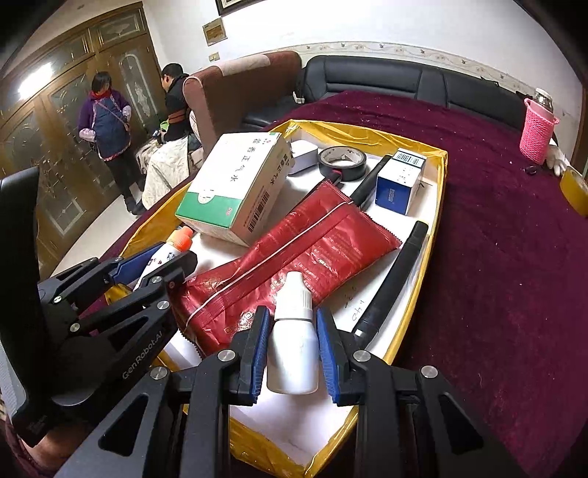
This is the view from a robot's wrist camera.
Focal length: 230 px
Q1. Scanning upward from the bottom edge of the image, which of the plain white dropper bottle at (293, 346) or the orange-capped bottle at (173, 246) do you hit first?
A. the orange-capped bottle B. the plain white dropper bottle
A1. B

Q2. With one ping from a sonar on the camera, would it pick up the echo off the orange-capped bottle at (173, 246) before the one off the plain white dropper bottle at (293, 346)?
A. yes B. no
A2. B

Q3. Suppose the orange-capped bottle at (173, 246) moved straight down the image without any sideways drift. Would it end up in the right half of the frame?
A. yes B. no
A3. B

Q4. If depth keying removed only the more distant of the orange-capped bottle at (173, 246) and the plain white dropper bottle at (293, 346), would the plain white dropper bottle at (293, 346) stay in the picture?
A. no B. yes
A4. B

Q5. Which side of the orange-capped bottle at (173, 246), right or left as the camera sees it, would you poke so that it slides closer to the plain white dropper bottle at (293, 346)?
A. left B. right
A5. A

